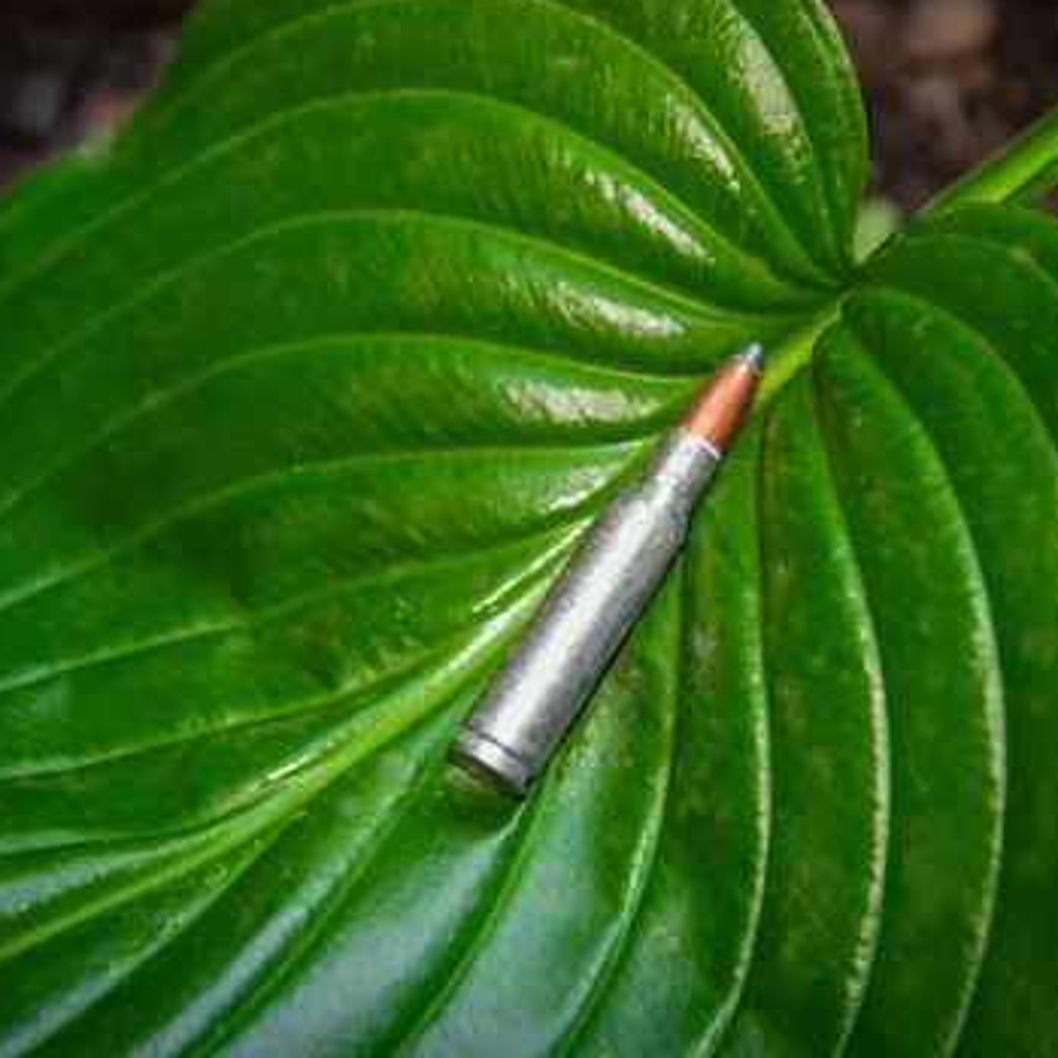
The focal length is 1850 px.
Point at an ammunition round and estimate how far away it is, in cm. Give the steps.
Position in the image: (601, 592)
Endpoints: (480, 780), (756, 347)
Apparent span = √((756 - 480)² + (780 - 347)²) = 513 px
Actual span ≈ 5.8 cm
Distance = focal length · actual span / apparent span = 1850 · 5.8 / 513 = 20.9 cm
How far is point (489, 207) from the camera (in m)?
0.228
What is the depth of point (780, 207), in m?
0.225
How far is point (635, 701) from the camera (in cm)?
21.8
